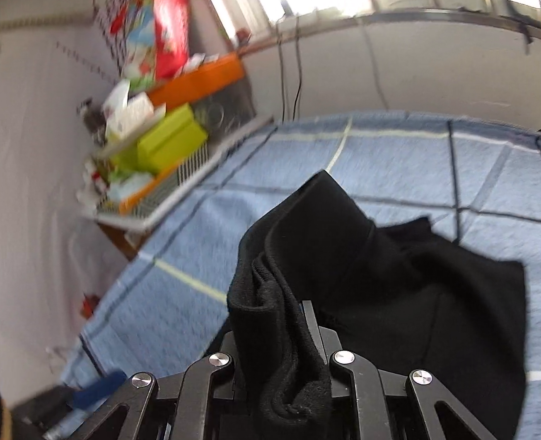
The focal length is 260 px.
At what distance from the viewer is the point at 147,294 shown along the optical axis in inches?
10.37

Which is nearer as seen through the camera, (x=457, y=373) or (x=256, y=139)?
(x=457, y=373)

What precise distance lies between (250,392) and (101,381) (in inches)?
6.44

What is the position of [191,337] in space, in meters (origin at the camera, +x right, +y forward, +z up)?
(-0.071, 0.201, -0.102)

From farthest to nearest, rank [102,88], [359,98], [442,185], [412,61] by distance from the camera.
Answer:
[102,88], [359,98], [412,61], [442,185]

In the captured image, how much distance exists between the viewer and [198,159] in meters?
0.545

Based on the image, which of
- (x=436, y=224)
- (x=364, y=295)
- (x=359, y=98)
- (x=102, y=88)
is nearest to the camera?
(x=364, y=295)

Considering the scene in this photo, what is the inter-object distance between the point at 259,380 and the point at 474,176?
0.301 metres

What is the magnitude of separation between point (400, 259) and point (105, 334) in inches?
12.40

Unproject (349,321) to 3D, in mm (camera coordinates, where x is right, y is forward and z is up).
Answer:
(49, 144, -62)

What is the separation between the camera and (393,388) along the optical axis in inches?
2.35

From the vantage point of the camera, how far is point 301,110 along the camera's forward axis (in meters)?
0.659

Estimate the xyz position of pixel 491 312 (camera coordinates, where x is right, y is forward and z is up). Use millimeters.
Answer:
(135, 103, -51)

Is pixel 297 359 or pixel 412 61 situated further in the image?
pixel 412 61

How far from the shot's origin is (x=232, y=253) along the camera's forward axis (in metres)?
0.268

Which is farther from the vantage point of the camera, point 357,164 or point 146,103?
point 146,103

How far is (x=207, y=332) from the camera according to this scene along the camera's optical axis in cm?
20.0

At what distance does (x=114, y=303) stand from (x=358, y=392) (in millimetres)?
314

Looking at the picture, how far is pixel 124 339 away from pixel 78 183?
942 millimetres

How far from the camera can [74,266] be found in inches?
33.28

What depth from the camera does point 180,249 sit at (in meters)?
0.306

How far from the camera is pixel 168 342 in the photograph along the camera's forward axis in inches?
8.01

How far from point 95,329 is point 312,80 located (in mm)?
679
